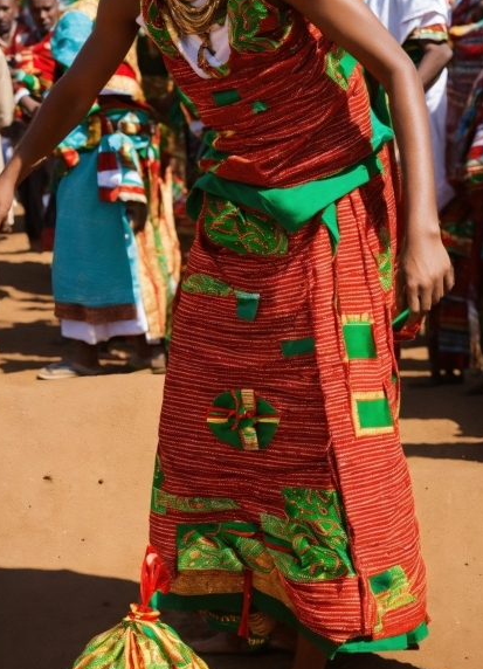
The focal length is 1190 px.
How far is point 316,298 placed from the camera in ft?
10.5

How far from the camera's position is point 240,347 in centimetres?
333

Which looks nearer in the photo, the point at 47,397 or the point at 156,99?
the point at 47,397

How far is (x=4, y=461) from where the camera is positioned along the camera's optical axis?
5.12 metres

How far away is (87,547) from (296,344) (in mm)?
1712

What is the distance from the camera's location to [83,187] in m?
6.62

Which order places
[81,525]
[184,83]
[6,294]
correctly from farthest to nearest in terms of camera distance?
[6,294] → [81,525] → [184,83]

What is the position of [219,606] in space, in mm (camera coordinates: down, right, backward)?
(811, -66, -3566)

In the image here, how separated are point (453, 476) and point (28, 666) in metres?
2.09

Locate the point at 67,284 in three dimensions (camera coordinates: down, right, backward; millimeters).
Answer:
(-282, -988, -6762)

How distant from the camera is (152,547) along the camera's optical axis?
3.45 meters

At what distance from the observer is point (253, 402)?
330 centimetres

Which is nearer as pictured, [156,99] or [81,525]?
[81,525]

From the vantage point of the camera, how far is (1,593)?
4.20m

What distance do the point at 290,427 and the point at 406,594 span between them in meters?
0.57

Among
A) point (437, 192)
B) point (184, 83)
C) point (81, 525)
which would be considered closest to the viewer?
point (184, 83)

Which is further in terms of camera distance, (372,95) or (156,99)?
(156,99)

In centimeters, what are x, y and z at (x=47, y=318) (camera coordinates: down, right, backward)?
(-12, -146, -900)

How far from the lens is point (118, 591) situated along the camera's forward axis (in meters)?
4.17

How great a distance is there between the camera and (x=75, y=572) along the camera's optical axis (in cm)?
436

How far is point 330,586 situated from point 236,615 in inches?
19.8

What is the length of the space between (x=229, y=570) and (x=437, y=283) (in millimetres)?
1128

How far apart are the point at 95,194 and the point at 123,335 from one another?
0.83m
